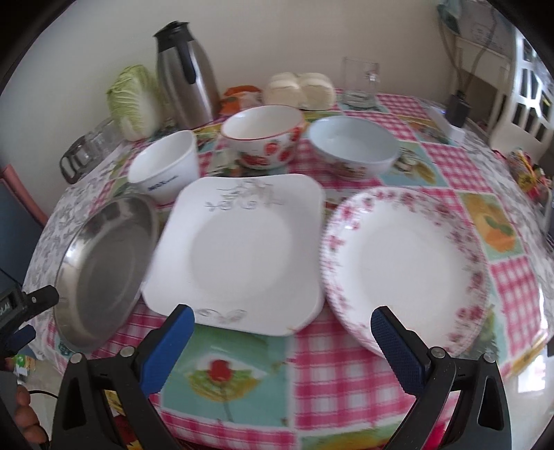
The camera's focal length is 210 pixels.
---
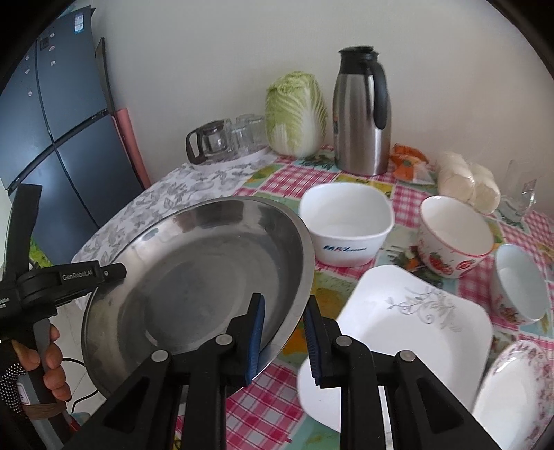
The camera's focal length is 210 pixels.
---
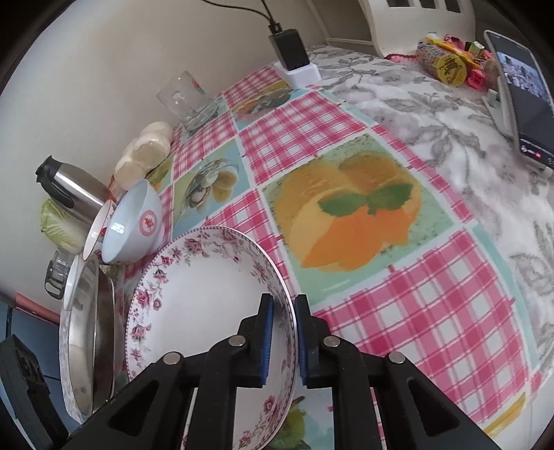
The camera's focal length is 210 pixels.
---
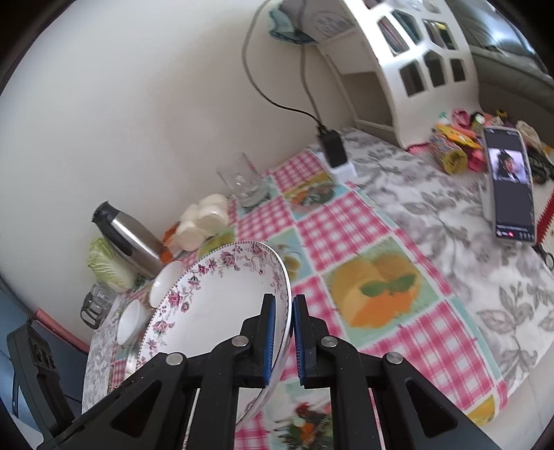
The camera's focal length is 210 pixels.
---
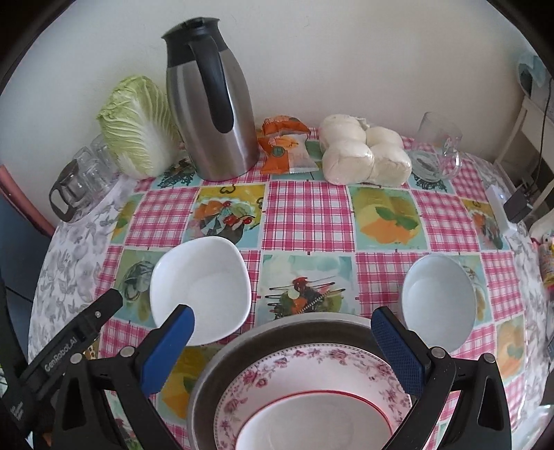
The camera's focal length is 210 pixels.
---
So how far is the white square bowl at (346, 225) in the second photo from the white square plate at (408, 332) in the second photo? 17.4 cm
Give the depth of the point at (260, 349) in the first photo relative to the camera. 16.1 cm
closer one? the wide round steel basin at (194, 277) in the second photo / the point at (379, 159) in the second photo the wide round steel basin at (194, 277) in the second photo
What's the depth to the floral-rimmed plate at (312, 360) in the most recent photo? 17.2 cm
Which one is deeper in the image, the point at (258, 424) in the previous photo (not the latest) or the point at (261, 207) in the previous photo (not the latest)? the point at (261, 207) in the previous photo (not the latest)
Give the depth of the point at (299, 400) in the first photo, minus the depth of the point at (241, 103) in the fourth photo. -37.4 cm
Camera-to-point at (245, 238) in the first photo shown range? 21.7 cm
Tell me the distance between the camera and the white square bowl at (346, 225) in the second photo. 29.8 cm
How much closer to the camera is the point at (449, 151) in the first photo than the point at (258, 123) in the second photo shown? 24.7 cm
